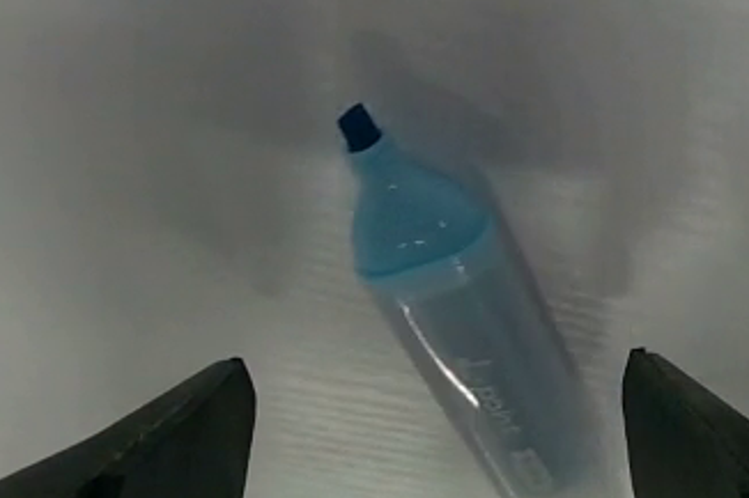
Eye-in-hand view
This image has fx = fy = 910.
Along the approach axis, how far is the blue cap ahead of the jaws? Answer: 0.017 metres.
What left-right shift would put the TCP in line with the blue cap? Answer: 0.011 metres left.
